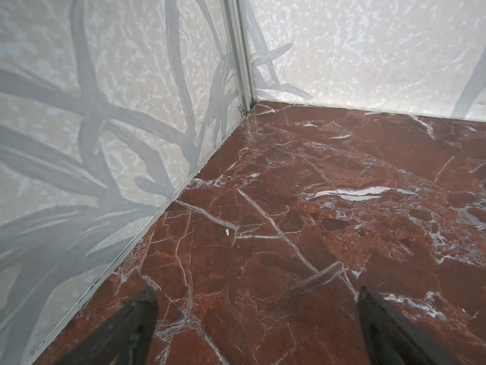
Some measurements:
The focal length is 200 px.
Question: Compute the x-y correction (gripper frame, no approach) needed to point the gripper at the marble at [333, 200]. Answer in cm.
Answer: The gripper should go 9.5 cm right and 4.2 cm down.

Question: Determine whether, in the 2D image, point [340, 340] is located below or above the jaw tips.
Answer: Point [340, 340] appears below the jaw tips in the 2D image.

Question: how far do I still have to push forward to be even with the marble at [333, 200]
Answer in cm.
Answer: The marble at [333, 200] is 14.8 cm ahead.

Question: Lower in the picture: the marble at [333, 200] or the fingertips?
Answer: In the picture, the fingertips appear lower than the marble at [333, 200].

